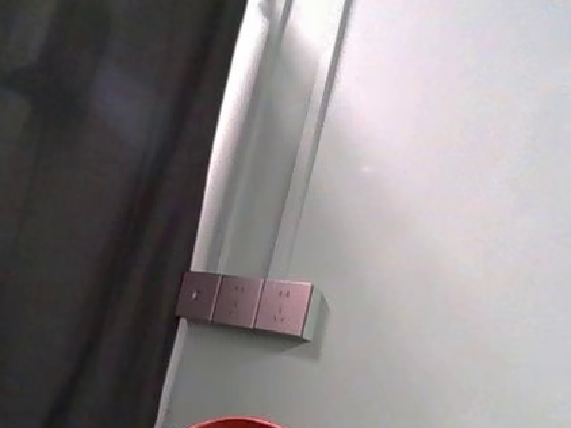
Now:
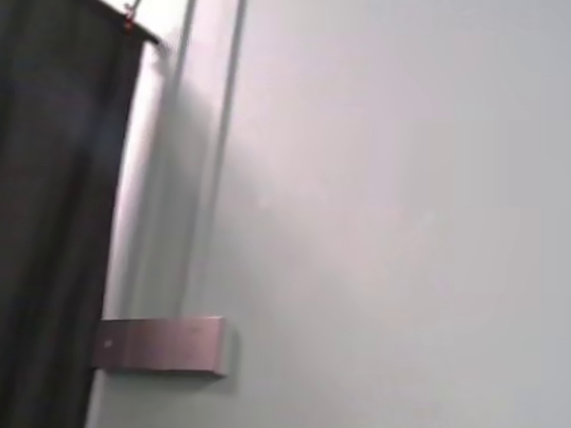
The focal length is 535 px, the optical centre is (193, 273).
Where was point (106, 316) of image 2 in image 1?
[194, 268]
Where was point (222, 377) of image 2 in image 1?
[306, 342]
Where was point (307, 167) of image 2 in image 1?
[419, 135]
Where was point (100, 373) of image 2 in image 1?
[184, 321]
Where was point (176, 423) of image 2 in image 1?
[256, 380]
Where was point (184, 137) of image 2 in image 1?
[287, 89]
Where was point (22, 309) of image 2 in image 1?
[114, 254]
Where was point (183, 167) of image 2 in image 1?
[283, 121]
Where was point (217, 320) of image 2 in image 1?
[306, 286]
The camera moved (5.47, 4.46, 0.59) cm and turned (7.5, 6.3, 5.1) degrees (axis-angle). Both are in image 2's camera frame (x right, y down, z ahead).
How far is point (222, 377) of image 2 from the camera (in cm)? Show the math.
Same point in image 1: (306, 342)
Lens distortion: small
Without the rotation = (306, 342) rotated by (-7.5, -6.3, -5.1) degrees = (257, 405)
Parallax in x = 257 - 222 = 35 px
Pixels from centre = 257 - 193 = 64 px
Depth = (focal length × move right - pixels from centre × move ahead) / parallax = (535 × 5.47 - 64 × 0.59) / 35 = (2926.45 - 37.76) / 35 = 2888.69 / 35 = 82.5 cm
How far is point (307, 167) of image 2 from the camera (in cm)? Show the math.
Same point in image 1: (419, 135)
Lens distortion: small
Without the rotation = (419, 135) rotated by (-7.5, -6.3, -5.1) degrees = (339, 196)
Parallax in x = 339 - 307 = 32 px
Pixels from centre = 339 - 193 = 146 px
Depth = (focal length × move right - pixels from centre × move ahead) / parallax = (535 × 5.47 - 146 × 0.59) / 32 = (2926.45 - 86.14) / 32 = 2840.31 / 32 = 88.8 cm
